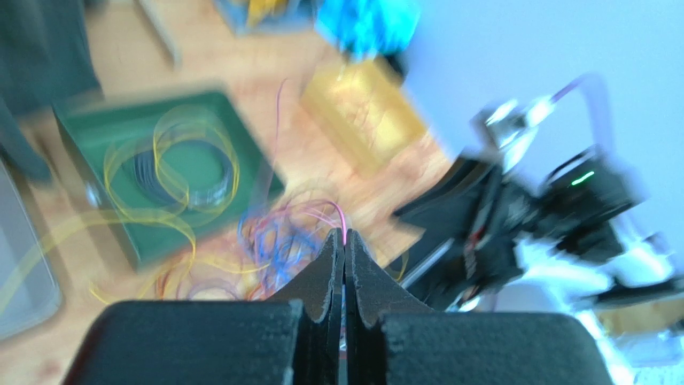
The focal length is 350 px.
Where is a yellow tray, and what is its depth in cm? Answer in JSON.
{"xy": [371, 123], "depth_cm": 72.0}
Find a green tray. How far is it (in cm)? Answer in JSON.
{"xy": [96, 127], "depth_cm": 41.2}
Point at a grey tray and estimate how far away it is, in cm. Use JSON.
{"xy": [32, 308], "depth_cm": 33.2}
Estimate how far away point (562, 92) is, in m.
0.66
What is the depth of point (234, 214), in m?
0.48
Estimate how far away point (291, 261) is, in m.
0.49
